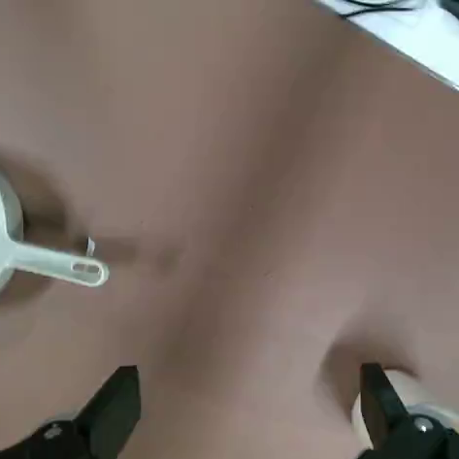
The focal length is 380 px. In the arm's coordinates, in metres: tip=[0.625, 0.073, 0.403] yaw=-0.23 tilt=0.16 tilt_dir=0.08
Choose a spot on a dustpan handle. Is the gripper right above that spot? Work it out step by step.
Dustpan handle: pixel (54, 265)
Going straight down, the gripper lands at: (227, 254)
Error right in the image: about -0.229 m
Error up in the image: about -0.007 m
Image right, in the arm's axes = (cos(yaw), sin(yaw)) = (cos(-0.23), sin(-0.23)) = (0.974, -0.228)
Image up, in the arm's axes = (-sin(yaw), cos(yaw)) = (0.228, 0.974)
Move = error right * image right + error up * image up = -0.229 * (0.974, -0.228) + (-0.007) * (0.228, 0.974) = (-0.225, 0.045) m
New position = tip + move = (0.625, 0.073) + (-0.225, 0.045) = (0.400, 0.118) m
Distance to move = sqrt((-0.225)^2 + 0.045^2) = 0.229 m
Lined up (within 0.02 m)? 0.229 >= 0.02, so no
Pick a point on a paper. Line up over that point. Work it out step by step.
Paper: pixel (89, 247)
Going straight down, the gripper lands at: (227, 254)
Error right in the image: about -0.189 m
Error up in the image: about 0.013 m
Image right, in the arm's axes = (cos(yaw), sin(yaw)) = (cos(-0.23), sin(-0.23)) = (0.974, -0.228)
Image up, in the arm's axes = (-sin(yaw), cos(yaw)) = (0.228, 0.974)
Move = error right * image right + error up * image up = -0.189 * (0.974, -0.228) + 0.013 * (0.228, 0.974) = (-0.181, 0.056) m
New position = tip + move = (0.625, 0.073) + (-0.181, 0.056) = (0.444, 0.129) m
Distance to move = sqrt((-0.181)^2 + 0.056^2) = 0.189 m
Lined up before the move (within 0.02 m)? 0.189 >= 0.02, so no
